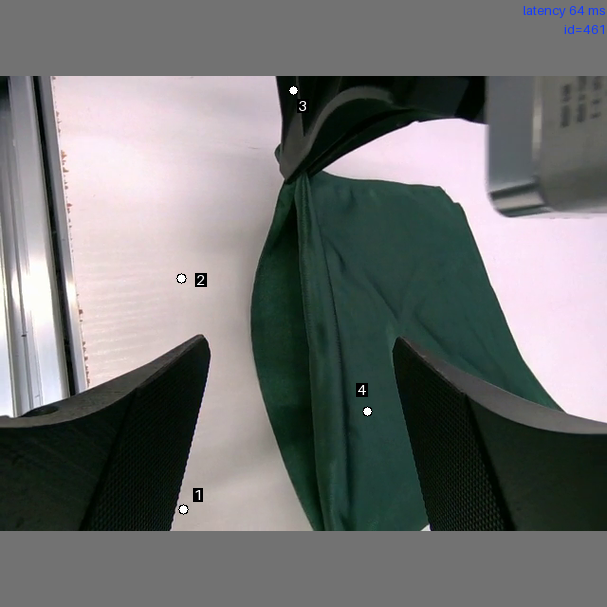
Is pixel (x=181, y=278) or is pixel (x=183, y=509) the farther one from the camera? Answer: pixel (x=181, y=278)
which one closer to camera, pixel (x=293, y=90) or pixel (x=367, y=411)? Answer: pixel (x=293, y=90)
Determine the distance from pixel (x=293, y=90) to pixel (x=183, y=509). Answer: approximately 205 millimetres
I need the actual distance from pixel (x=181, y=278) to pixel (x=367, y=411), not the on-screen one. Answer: approximately 142 millimetres
